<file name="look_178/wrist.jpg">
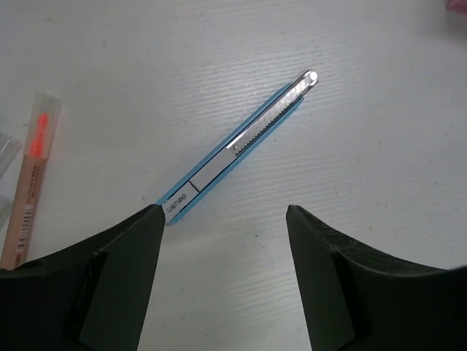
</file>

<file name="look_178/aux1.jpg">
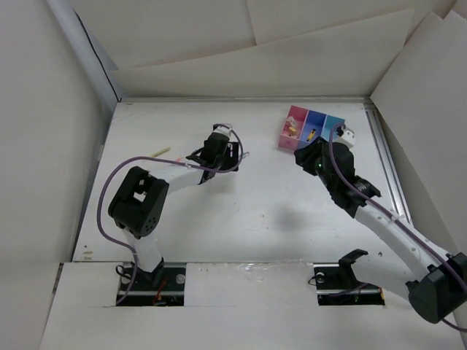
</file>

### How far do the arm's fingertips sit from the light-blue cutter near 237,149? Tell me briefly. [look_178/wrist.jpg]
5.5cm, roughly.

